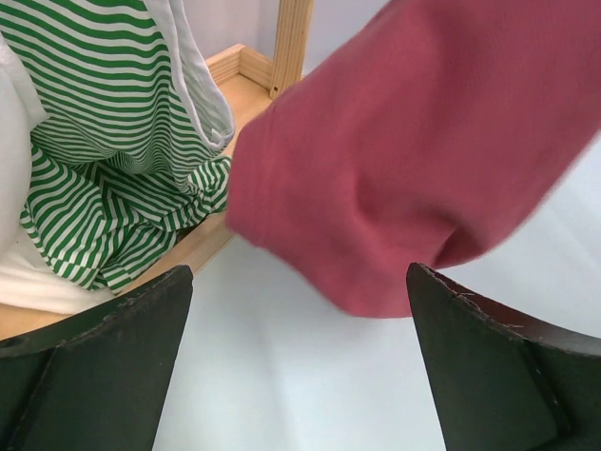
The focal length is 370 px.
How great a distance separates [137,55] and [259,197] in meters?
0.105

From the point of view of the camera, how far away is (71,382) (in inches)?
2.87

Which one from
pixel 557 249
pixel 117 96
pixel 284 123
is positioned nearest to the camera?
pixel 284 123

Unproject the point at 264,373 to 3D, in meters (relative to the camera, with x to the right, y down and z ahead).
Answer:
(-0.036, 0.148, 0.369)

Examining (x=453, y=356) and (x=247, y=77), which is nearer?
(x=453, y=356)

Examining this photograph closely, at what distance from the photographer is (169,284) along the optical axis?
12.5 cm

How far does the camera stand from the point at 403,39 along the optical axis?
0.526 feet

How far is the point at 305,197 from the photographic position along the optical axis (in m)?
0.180

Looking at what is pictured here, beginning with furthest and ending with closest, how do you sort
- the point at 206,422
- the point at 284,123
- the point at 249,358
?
the point at 249,358, the point at 206,422, the point at 284,123

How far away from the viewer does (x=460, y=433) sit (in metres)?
0.100

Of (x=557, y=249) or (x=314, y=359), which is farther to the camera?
(x=557, y=249)

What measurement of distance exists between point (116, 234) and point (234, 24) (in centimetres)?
43.5

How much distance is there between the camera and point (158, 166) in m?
0.355

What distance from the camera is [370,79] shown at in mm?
164

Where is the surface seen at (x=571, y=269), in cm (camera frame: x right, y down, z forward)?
(38.3, 6.3, 51.8)

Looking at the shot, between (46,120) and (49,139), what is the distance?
0.040 m

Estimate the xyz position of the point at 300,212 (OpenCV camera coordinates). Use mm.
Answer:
(0, -6, 184)

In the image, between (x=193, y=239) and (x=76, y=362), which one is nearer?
(x=76, y=362)

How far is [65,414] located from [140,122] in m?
0.214

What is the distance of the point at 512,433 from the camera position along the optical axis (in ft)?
0.254

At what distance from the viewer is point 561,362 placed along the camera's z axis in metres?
0.061

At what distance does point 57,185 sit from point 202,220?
0.450 feet
